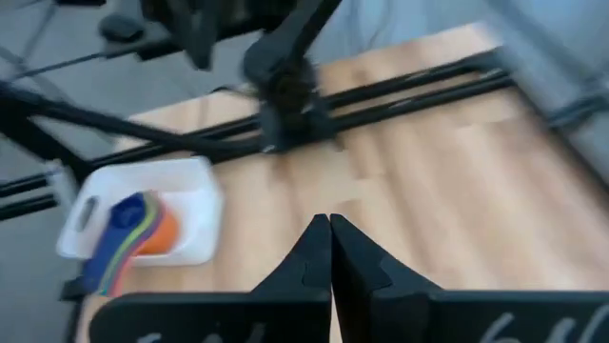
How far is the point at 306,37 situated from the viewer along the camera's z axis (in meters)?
0.410

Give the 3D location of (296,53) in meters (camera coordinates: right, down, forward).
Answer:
(-0.007, -0.156, 0.408)

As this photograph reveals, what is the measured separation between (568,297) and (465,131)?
504 mm

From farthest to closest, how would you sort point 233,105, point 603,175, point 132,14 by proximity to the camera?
point 132,14 → point 233,105 → point 603,175

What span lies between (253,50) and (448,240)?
1.183 ft

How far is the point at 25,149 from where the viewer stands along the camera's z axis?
42.8cm

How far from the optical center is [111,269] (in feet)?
1.268

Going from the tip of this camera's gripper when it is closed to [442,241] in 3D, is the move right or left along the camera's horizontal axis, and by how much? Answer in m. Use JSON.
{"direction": "right", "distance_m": 0.171}

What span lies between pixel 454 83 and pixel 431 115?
0.257ft

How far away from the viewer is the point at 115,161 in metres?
0.542

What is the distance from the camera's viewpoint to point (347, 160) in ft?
1.604

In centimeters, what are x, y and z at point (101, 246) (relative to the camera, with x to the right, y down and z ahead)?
(-26.1, 9.7, 39.8)

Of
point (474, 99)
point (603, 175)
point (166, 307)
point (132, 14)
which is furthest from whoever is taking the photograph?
point (132, 14)

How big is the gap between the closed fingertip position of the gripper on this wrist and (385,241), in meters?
0.326

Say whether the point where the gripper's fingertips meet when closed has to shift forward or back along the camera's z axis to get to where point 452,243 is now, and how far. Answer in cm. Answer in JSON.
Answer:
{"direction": "forward", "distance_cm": 28.4}

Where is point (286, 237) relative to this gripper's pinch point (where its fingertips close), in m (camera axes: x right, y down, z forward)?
(-0.031, 0.075, 0.329)

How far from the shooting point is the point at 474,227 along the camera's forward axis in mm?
399

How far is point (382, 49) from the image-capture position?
611 millimetres

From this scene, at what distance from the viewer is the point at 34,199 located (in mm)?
556

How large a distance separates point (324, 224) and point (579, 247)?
0.427 meters

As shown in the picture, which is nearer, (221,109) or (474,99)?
(474,99)

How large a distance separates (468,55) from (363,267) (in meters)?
0.615

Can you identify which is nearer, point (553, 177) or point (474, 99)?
point (553, 177)

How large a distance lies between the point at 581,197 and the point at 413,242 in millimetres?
224

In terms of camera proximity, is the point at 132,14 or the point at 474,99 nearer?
the point at 474,99

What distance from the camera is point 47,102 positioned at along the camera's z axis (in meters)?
0.387

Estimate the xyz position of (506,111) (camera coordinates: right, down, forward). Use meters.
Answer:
(0.325, -0.095, 0.483)
